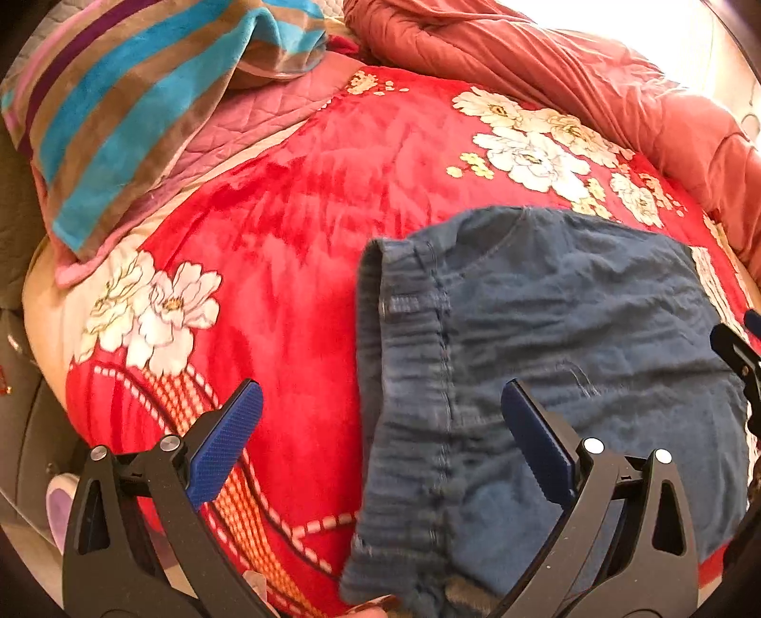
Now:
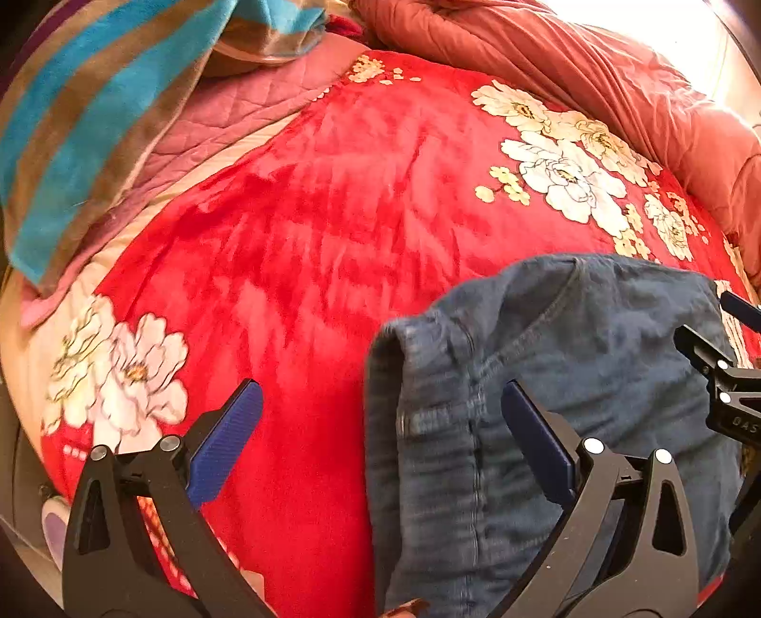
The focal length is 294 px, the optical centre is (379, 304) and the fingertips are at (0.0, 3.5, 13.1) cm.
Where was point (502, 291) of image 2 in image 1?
[459, 224]
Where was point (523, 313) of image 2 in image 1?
[480, 246]
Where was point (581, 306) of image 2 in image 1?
[530, 239]
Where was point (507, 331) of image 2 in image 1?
[466, 258]
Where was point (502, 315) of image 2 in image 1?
[462, 244]
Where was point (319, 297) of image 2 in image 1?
[325, 239]
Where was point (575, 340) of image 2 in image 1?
[525, 263]
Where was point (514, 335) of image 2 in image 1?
[472, 260]
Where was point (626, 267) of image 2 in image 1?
[578, 218]
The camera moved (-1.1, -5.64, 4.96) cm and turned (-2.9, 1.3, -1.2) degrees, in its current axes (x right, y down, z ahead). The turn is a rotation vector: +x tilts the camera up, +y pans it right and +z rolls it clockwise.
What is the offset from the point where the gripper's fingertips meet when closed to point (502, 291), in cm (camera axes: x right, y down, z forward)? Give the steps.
Match in image 1: (459, 224)
Lens distortion: small
Without the rotation = (459, 224) rotated by (2.9, -1.3, 1.2) degrees = (455, 210)
Disparity in y = 210 - 291 = -81 px
Pixels from centre = 210 - 304 = -94 px
Depth = (focal length · move down - pixels from centre · move ahead) / disparity = (294 · (-5.64) - (-94) · 4.96) / (-81) = (-1658.16 - (-466.24)) / (-81) = -1191.92 / (-81) = 14.7 cm
Right of the camera ≈ 6.6 cm
Down from the camera ≈ -0.7 cm
From the fingertips = (right, down, depth) - fingertips = (6.6, -0.7, 14.7) - (0.0, 3.5, 13.1) = (6.6, -4.2, 1.6) cm
Would the fingertips close on that exact spot? no
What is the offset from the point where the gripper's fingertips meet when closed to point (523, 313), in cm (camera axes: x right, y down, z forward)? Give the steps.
Match in image 1: (480, 246)
Lens distortion: too large to triangulate
Depth by eye ≈ 14.7 cm
Right of the camera ≈ 7.9 cm
Down from the camera ≈ 0.5 cm
From the fingertips = (right, down, depth) - fingertips = (7.9, 0.5, 14.7) - (0.0, 3.5, 13.1) = (7.9, -3.0, 1.6) cm
Would the fingertips close on that exact spot? no
